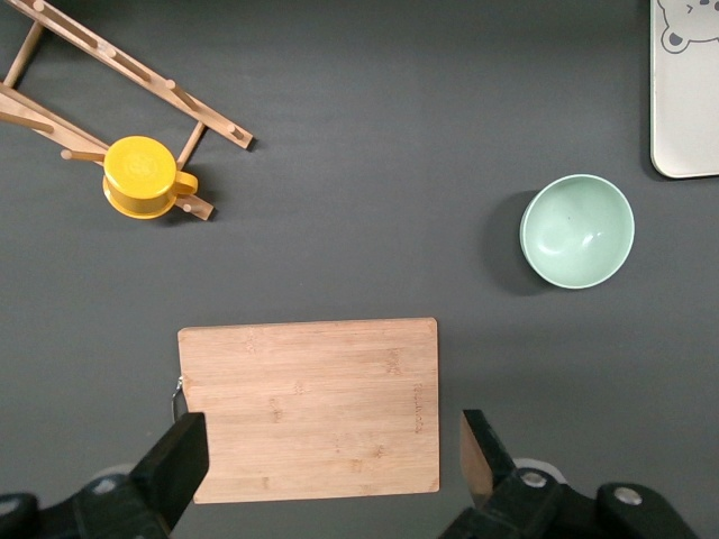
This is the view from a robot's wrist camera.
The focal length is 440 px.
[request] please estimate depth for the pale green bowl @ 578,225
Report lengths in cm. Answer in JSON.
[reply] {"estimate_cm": 55.4}
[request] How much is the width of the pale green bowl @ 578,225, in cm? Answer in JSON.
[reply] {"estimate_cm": 13.1}
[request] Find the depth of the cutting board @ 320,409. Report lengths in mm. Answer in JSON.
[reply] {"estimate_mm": 570}
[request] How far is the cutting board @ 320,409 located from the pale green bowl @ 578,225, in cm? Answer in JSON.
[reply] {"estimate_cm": 40.9}
